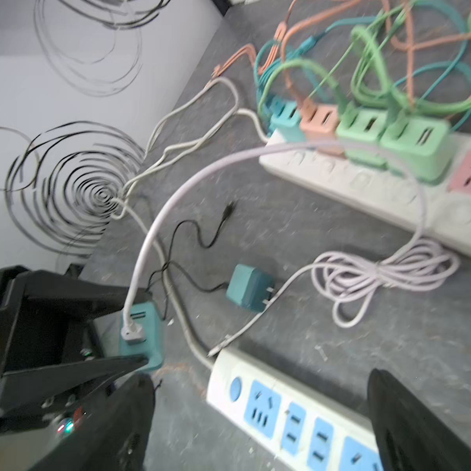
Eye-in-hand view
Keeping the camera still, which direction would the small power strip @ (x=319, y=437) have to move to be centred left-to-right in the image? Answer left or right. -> left
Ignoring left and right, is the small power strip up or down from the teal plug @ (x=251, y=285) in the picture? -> down
